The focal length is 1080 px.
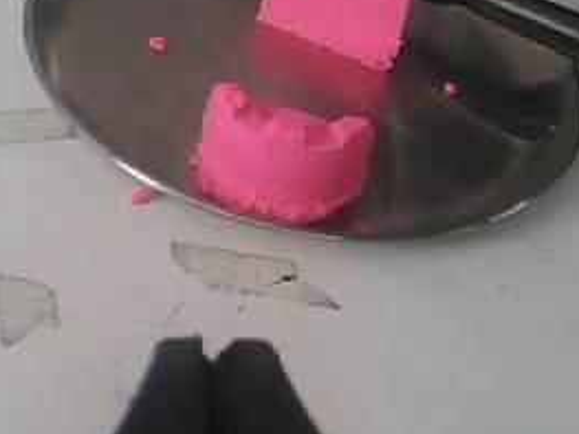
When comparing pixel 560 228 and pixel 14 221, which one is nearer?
pixel 14 221

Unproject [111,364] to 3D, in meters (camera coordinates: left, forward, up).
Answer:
(0.060, 0.368, -0.050)

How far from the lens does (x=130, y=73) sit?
0.477 m

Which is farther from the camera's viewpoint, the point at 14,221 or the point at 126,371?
the point at 14,221

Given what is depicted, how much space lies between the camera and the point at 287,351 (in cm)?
38.7

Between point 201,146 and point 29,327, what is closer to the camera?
point 29,327

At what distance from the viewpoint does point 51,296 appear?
38.3 centimetres

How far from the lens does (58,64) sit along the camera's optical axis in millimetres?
462

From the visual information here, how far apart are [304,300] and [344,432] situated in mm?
57

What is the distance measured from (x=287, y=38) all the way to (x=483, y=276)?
15.6 centimetres

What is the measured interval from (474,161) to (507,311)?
0.079 m

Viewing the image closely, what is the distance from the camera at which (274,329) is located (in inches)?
15.45

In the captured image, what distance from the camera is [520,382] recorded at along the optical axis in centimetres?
39.8

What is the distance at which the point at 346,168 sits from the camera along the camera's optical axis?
0.425m

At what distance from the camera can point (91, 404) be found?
356 mm

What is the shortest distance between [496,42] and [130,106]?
19.0cm

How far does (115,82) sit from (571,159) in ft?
0.649

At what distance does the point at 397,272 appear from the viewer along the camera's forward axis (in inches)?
16.72

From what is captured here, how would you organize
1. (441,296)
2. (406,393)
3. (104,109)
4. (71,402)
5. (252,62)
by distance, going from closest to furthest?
1. (71,402)
2. (406,393)
3. (441,296)
4. (104,109)
5. (252,62)

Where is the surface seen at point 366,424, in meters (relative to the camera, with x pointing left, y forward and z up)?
(-0.025, 0.371, -0.068)

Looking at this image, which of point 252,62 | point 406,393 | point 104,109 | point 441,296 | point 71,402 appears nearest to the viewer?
point 71,402

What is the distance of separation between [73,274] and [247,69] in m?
0.147

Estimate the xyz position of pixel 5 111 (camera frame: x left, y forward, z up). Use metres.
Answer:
(0.119, 0.445, 0.044)
